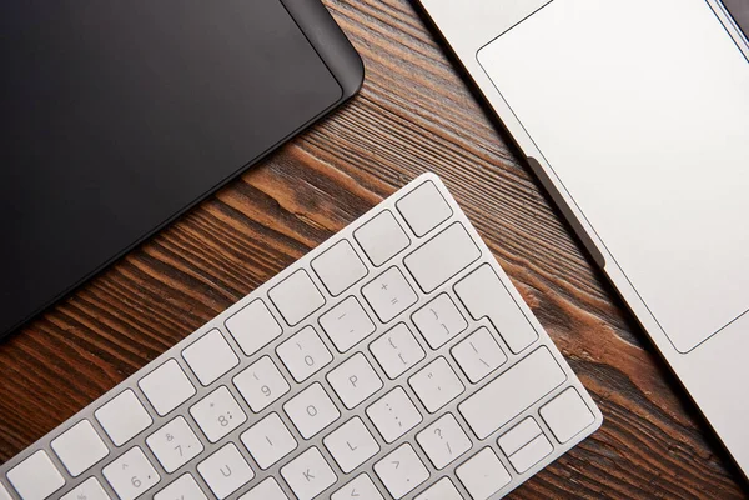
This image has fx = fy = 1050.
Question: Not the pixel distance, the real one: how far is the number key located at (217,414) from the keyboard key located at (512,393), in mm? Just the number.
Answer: 110

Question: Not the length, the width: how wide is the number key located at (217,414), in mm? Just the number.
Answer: 17

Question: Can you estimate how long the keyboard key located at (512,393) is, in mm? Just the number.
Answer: 40

